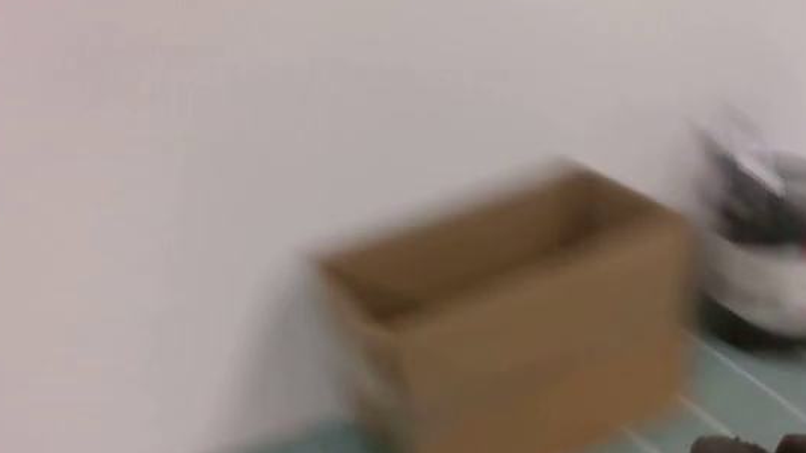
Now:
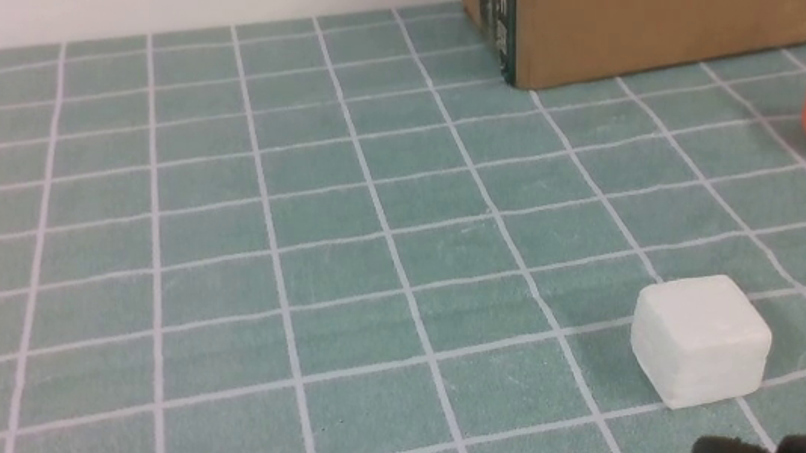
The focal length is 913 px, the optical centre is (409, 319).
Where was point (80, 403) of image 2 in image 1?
out of view
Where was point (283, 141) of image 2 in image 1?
out of view
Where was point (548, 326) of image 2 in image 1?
out of view
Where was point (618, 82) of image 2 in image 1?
out of view
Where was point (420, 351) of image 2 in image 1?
out of view
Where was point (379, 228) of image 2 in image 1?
out of view
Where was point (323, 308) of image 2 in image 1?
out of view
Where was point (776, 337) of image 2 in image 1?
out of view
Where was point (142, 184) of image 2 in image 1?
out of view
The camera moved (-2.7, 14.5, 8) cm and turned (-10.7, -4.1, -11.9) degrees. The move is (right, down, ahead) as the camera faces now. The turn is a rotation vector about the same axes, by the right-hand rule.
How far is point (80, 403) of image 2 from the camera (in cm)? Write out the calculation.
Match in image 1: out of view, so can't triangulate
Depth by eye ≈ 33.7 cm
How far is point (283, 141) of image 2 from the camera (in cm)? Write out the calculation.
Match in image 1: out of view, so can't triangulate
Depth by eye ≈ 47.0 cm
